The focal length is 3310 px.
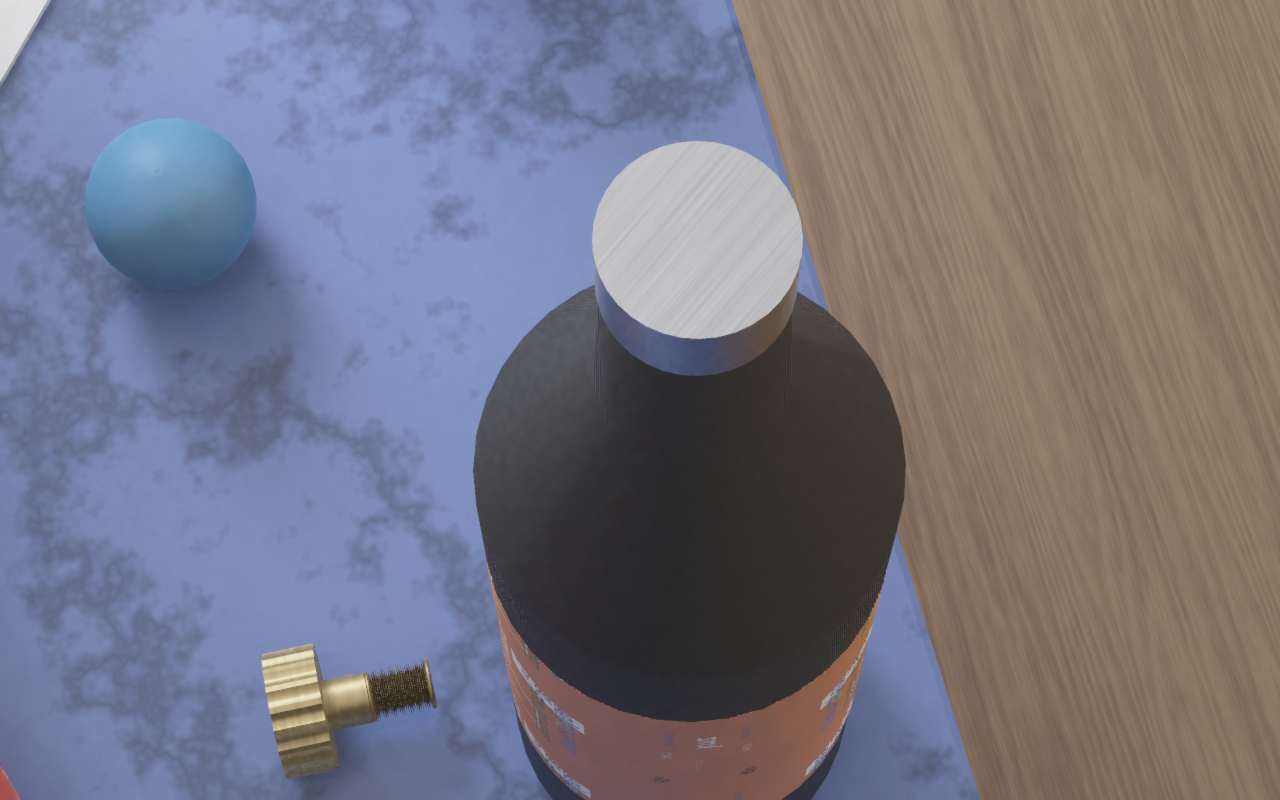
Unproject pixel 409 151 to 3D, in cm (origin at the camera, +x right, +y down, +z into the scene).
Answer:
(-5.6, -6.0, 79.8)

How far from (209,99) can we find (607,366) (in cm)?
32.1

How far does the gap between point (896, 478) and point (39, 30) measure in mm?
319

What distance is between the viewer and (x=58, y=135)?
2.624 ft

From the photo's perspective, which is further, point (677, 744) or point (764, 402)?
point (677, 744)

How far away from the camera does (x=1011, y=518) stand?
155.5cm

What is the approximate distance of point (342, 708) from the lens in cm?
73.7

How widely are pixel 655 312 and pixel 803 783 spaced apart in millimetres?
266

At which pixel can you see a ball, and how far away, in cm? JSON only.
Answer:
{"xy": [170, 203], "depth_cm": 75.3}

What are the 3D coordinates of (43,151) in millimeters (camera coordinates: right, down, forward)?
(-144, -60, 799)

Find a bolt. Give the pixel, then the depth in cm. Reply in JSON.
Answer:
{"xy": [331, 705], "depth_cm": 73.7}

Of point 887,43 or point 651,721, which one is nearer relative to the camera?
point 651,721

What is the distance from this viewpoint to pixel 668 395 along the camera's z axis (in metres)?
0.494

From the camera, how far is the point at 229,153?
2.512ft

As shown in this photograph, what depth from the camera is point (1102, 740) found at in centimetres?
152.3

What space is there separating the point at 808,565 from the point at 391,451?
237 mm

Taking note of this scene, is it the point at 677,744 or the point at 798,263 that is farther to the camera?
the point at 677,744

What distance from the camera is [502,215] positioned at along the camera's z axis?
0.793 m

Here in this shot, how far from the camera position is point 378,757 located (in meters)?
0.753
